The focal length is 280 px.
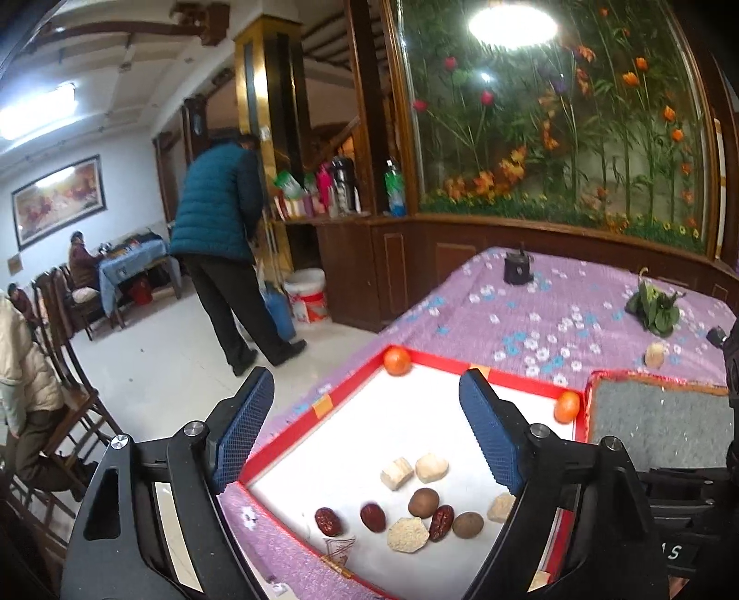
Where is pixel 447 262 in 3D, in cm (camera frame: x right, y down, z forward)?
(45.6, -21.8, 153.8)

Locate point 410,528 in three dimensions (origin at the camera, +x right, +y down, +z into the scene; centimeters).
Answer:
(3.2, 16.1, 15.3)

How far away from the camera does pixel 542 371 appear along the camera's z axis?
0.318 metres

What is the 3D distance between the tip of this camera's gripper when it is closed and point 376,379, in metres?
0.225

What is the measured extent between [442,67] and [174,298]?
3525 mm

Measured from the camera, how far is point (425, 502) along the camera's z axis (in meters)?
0.170

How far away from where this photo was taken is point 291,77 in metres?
1.706

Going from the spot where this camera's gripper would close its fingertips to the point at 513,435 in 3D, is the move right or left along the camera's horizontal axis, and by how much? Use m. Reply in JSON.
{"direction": "right", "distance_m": 0.045}

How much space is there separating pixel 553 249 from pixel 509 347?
3.637 feet

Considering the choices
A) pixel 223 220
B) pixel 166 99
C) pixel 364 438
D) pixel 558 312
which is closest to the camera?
pixel 364 438

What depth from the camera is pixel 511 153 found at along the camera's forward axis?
1.150 meters

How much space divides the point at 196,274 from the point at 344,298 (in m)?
0.961

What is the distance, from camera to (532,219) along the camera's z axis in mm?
1231

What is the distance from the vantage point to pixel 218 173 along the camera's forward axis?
108.9 centimetres

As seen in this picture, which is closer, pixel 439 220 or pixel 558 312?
pixel 558 312

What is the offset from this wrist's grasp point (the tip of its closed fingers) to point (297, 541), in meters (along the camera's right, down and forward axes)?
(-0.048, 0.132, 0.012)

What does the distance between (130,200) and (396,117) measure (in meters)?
4.429

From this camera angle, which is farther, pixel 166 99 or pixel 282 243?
pixel 166 99

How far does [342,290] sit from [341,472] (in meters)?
1.677

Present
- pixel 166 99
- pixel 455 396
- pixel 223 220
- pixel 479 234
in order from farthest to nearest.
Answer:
1. pixel 166 99
2. pixel 479 234
3. pixel 223 220
4. pixel 455 396

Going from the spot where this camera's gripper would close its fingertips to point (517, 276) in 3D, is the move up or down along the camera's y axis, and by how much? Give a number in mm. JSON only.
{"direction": "up", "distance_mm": 90}

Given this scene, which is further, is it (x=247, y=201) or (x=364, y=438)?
(x=247, y=201)

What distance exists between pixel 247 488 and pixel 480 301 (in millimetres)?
484

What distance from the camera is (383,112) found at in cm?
149.5

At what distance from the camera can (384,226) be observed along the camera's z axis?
1.556 meters

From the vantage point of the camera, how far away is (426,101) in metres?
1.264

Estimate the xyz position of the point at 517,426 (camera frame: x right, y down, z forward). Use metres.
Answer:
(0.048, 0.039, 0.074)
